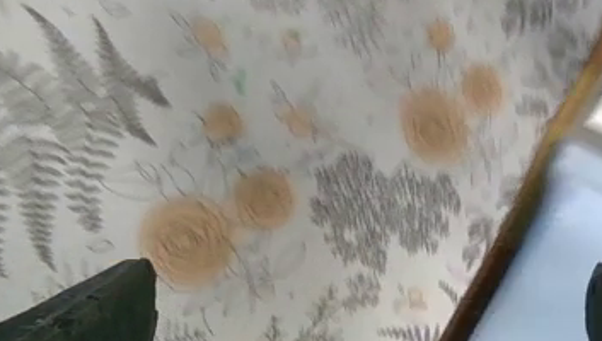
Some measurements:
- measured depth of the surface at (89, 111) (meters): 0.323
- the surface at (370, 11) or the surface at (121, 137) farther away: surface at (370, 11)
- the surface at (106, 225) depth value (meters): 0.315
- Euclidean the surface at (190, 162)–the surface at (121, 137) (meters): 0.031
